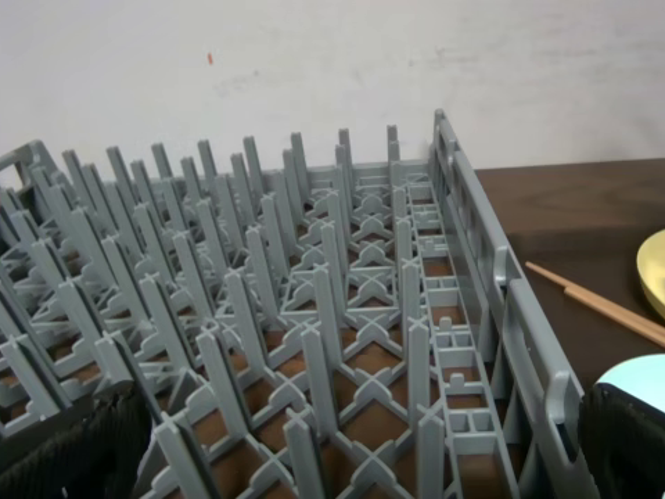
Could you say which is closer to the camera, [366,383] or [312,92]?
[366,383]

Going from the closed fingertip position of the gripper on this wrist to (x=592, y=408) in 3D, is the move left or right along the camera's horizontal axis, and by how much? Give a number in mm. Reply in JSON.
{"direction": "right", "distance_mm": 48}

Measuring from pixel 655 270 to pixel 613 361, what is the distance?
4.57 inches

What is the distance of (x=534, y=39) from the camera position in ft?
1.653

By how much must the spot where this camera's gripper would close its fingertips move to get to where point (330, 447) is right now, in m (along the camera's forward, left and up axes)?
(0.167, 0.006, -0.081)

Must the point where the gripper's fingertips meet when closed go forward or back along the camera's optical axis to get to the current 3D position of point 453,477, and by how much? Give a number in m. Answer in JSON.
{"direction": "forward", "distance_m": 0.140}

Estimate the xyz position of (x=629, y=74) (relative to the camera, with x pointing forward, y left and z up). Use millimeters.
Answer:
(513, -355, 210)

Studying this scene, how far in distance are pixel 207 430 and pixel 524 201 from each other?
15.96 inches

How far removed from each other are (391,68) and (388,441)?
1.431 ft

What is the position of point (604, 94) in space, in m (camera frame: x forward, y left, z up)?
(0.528, -0.333, 0.189)

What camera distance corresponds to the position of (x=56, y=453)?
2.78 inches

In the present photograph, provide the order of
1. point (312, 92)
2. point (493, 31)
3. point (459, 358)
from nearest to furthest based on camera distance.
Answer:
1. point (459, 358)
2. point (493, 31)
3. point (312, 92)

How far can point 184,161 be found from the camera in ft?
1.759

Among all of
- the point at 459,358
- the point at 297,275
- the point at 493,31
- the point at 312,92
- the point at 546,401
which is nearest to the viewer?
the point at 546,401

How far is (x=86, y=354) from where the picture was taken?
0.347 m

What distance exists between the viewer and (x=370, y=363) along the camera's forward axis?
31.4cm

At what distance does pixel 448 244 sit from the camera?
1.345 ft

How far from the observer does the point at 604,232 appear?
1.388ft

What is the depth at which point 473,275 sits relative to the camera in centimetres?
30.5

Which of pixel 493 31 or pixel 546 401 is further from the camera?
pixel 493 31

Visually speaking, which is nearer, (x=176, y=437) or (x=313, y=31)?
(x=176, y=437)

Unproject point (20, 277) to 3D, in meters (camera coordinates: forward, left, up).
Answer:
(0.469, 0.314, -0.029)

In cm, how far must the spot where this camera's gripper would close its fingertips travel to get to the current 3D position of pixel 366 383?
19.5

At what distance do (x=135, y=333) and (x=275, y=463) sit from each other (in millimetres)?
179

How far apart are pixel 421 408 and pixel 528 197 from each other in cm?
35.6

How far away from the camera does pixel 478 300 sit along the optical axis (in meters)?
0.289

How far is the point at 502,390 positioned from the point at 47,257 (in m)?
0.379
